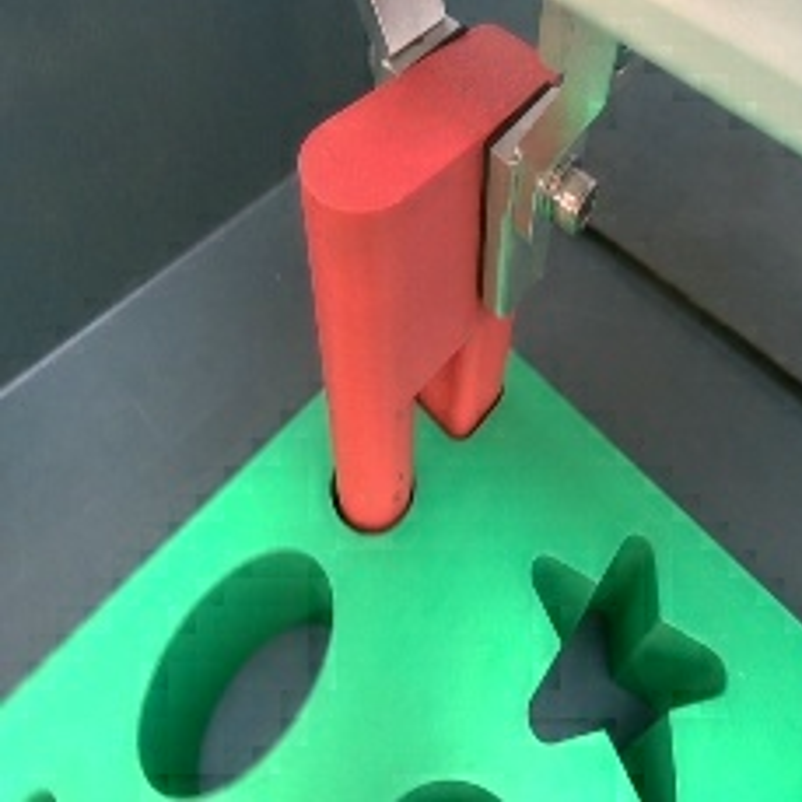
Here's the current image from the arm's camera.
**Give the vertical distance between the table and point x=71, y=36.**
Approx. 8.5 cm.

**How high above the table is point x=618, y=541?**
Approx. 4.9 cm.

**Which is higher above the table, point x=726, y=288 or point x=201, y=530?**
Point x=201, y=530.

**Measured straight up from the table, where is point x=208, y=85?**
Approx. 5.2 cm.

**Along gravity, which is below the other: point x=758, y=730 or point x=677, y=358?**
Point x=677, y=358.

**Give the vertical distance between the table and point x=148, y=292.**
Approx. 0.0 cm.

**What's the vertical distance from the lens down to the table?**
Approx. 20.5 cm.

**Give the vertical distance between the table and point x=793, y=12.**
Approx. 17.8 cm.

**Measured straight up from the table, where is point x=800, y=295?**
Approx. 2.8 cm.

